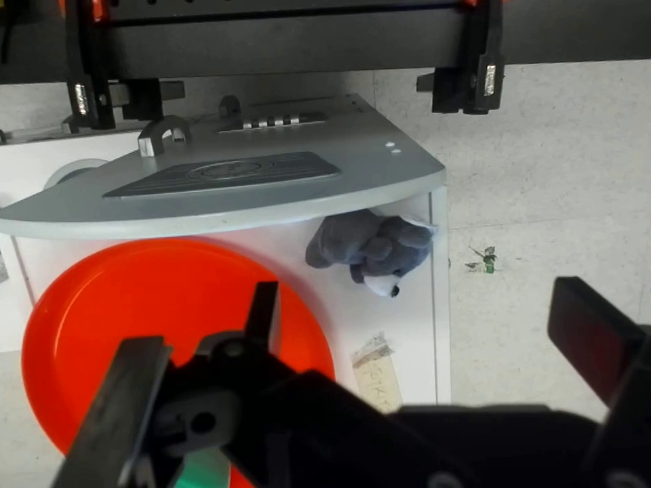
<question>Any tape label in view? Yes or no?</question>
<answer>yes</answer>
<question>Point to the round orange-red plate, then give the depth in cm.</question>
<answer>(165, 292), 29 cm</answer>
